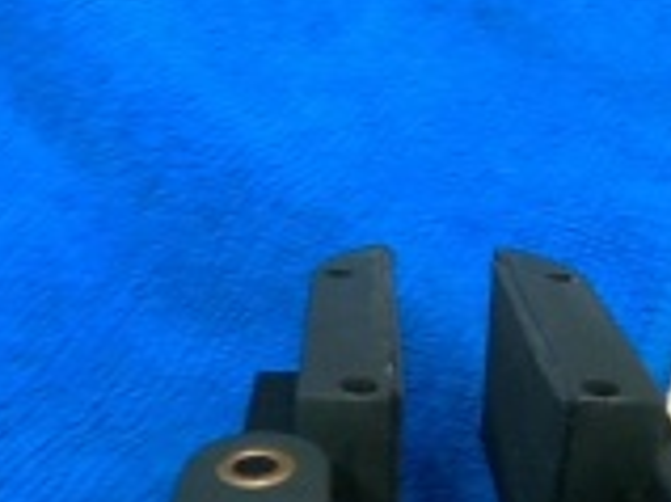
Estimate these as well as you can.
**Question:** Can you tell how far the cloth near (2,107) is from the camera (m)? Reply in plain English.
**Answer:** The cloth near (2,107) has a depth from the camera of 0.152 m.

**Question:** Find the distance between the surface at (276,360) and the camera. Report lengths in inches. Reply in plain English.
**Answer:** The surface at (276,360) appears at a camera distance of 4.7 in.

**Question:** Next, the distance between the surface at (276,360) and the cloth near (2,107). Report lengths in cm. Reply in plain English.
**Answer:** The direct distance between the surface at (276,360) and the cloth near (2,107) works out to 6.8 cm.

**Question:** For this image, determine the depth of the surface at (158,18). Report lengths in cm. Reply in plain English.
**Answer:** From the lens, the surface at (158,18) is about 16.8 cm away.

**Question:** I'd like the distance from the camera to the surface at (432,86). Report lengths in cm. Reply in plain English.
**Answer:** The surface at (432,86) is at a depth of 16.2 cm.

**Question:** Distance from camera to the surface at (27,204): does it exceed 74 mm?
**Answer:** Yes.

